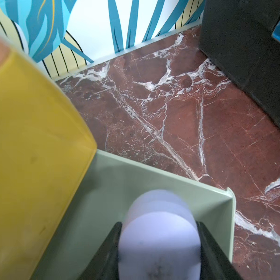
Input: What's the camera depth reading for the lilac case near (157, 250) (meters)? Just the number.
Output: 0.07
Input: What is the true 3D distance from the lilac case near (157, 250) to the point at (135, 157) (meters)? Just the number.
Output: 0.16
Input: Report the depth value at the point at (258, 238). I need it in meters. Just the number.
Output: 0.17
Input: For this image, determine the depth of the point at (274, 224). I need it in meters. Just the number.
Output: 0.17
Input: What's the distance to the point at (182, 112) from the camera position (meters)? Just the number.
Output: 0.25
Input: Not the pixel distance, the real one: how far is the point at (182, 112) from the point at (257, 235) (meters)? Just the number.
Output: 0.18
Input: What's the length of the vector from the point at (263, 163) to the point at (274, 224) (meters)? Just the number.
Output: 0.07
